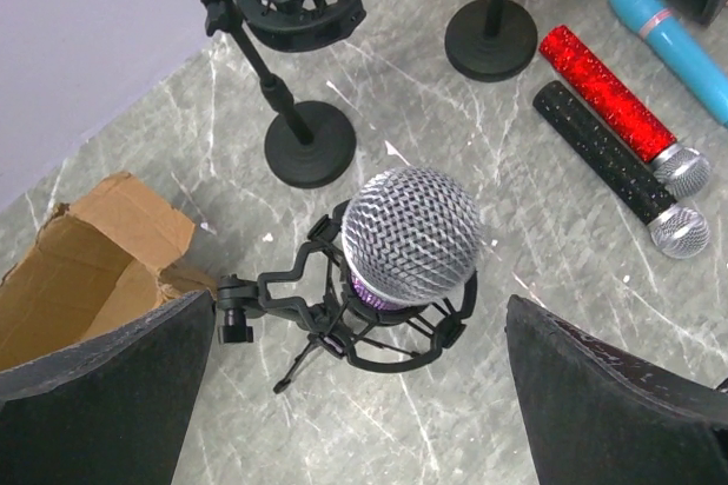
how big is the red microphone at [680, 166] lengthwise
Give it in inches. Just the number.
9.2
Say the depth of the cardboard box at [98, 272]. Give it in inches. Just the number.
22.3
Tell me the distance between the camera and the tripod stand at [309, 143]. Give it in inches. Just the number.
23.5
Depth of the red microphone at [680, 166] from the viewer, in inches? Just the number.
20.0
